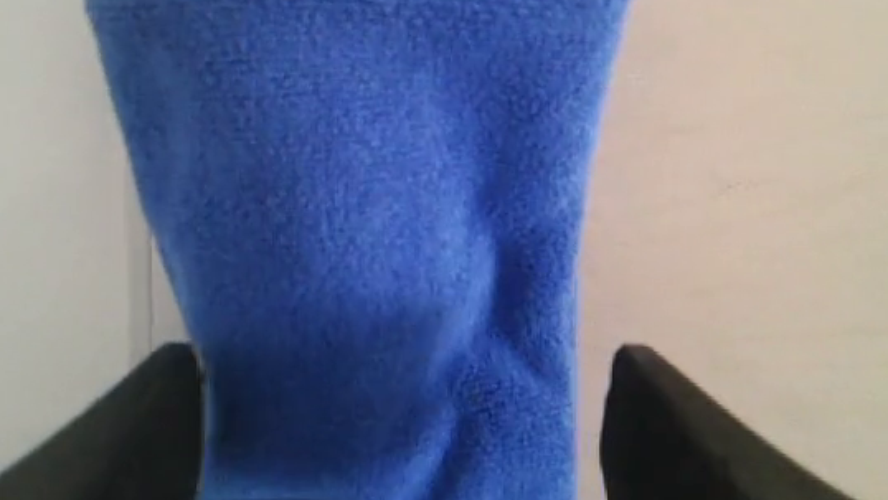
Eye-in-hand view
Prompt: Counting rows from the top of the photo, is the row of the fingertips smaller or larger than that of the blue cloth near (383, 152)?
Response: Larger.

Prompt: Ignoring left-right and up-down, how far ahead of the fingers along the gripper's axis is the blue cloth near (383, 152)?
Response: Approx. 0.5in.

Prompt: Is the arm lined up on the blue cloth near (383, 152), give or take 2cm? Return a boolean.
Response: False

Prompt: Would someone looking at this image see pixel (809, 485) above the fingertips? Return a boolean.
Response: False.

